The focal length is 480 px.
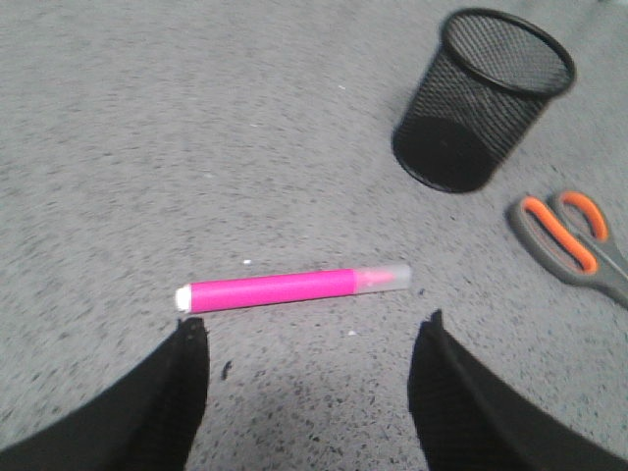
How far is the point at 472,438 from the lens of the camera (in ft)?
0.261

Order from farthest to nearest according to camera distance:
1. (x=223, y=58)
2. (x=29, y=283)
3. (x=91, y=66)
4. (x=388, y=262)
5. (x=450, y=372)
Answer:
1. (x=223, y=58)
2. (x=91, y=66)
3. (x=388, y=262)
4. (x=29, y=283)
5. (x=450, y=372)

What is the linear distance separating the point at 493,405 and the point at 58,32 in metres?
0.399

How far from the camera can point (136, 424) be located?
70 millimetres

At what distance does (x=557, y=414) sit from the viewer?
264 millimetres

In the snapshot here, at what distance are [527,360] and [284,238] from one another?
0.157 m

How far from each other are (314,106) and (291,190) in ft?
0.295

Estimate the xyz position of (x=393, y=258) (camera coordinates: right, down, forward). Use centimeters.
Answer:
(5.0, 2.7, 30.5)

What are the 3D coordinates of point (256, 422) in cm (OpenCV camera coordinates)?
(-2.8, 9.8, 23.1)

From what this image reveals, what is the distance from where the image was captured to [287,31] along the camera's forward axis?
0.432m

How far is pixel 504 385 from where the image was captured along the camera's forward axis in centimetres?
8.6

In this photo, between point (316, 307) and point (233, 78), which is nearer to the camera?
point (316, 307)

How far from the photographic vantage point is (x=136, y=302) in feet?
0.828

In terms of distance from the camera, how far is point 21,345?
22.9 centimetres

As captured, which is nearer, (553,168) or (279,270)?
(279,270)

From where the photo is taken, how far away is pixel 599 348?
294 mm

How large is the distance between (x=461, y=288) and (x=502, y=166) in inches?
5.02

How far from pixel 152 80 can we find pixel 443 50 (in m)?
0.206

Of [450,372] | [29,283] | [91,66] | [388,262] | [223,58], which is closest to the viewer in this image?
[450,372]

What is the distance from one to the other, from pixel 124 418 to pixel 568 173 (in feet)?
1.309

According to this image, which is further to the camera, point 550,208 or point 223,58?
point 223,58

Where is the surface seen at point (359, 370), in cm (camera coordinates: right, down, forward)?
(2.4, 8.2, 25.7)

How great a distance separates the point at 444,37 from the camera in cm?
28.7
